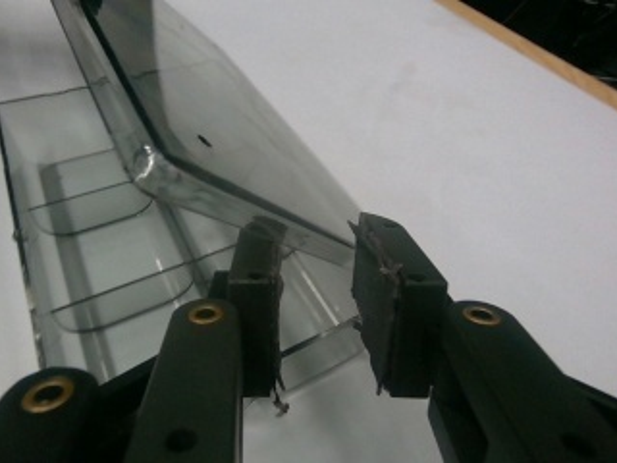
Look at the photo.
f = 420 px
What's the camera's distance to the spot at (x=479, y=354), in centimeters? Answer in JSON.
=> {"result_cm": 6.7}
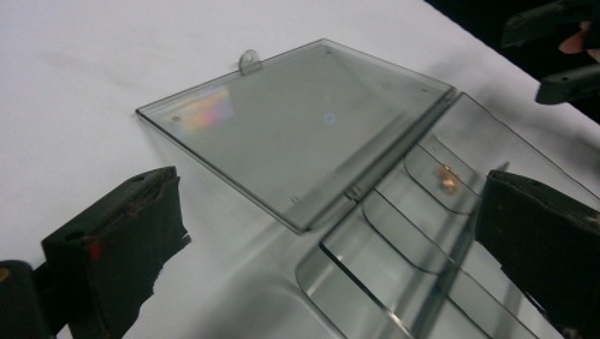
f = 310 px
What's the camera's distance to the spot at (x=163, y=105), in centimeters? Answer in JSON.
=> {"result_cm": 18.8}
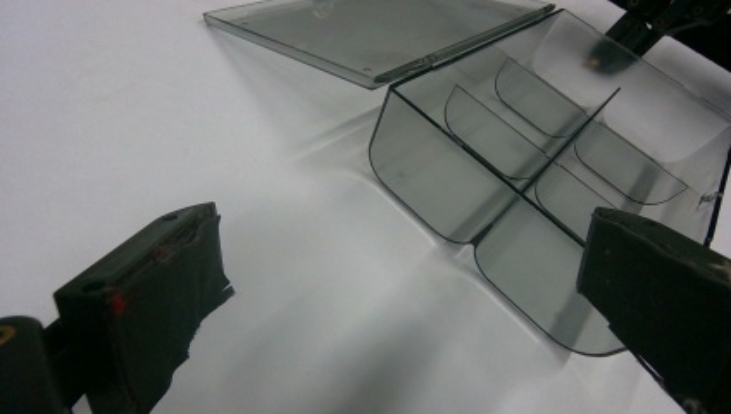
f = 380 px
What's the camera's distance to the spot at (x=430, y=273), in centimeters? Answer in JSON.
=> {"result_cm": 14.9}
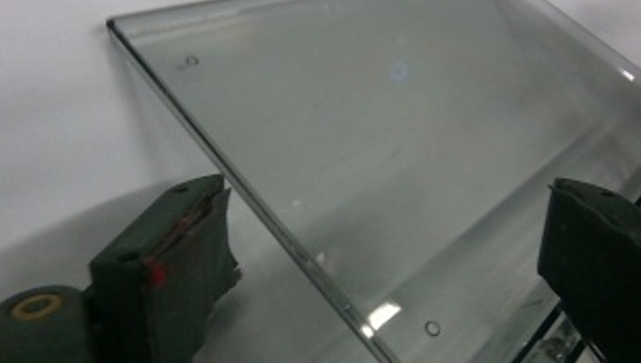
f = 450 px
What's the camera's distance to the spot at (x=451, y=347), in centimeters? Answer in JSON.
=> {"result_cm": 13.0}
